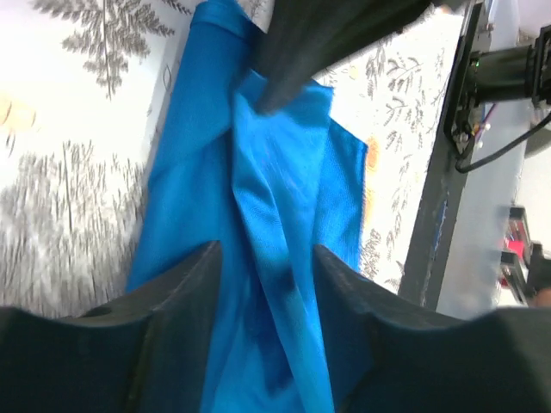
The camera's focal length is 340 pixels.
distance from fingertips to the smooth blue cloth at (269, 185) (cm) ... 3
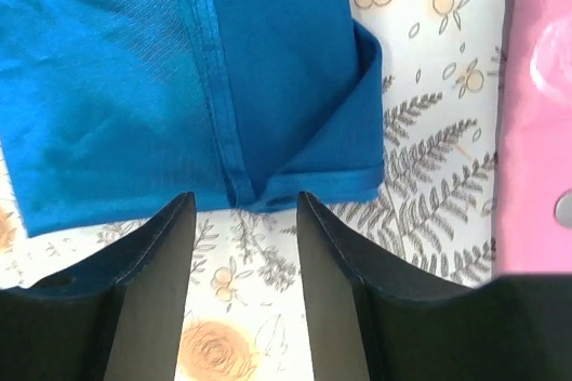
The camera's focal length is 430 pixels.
distance from fingertips to the blue cloth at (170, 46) (cm) ... 8
